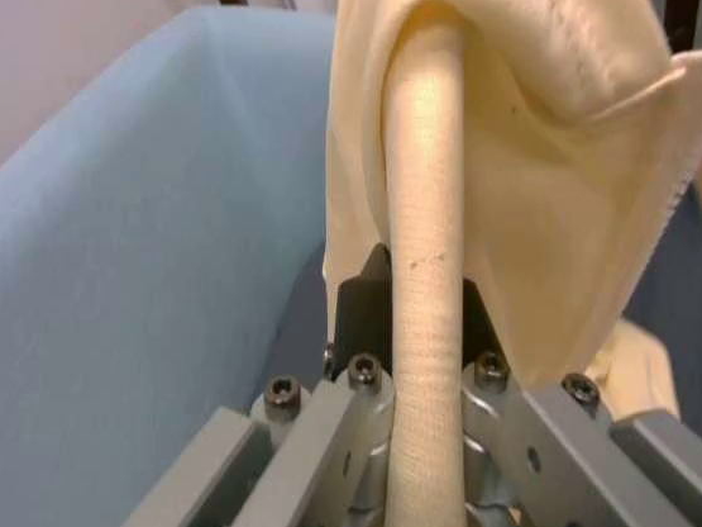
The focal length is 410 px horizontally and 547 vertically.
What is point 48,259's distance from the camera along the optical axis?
43.1 centimetres

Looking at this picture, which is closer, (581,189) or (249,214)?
(581,189)

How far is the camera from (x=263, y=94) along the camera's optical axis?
2.265ft

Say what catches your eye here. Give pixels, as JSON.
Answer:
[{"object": "garment", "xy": [528, 134]}]

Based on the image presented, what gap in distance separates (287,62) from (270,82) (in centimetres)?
4.1

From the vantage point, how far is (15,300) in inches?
15.79

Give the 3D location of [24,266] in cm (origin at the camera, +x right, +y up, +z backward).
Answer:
(-32.5, -0.3, -41.1)

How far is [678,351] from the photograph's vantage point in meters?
0.45

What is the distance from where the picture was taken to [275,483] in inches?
2.62

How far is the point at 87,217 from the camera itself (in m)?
0.47

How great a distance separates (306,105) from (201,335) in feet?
1.06

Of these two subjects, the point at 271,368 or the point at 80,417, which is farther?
the point at 271,368

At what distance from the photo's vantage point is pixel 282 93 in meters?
0.69

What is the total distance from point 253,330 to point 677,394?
0.59 meters

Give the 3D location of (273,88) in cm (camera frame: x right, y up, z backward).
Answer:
(-12.8, 21.7, -68.5)

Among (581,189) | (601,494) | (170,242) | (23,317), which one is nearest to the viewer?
(601,494)

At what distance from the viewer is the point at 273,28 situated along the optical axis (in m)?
0.67

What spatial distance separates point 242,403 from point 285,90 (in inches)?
15.39
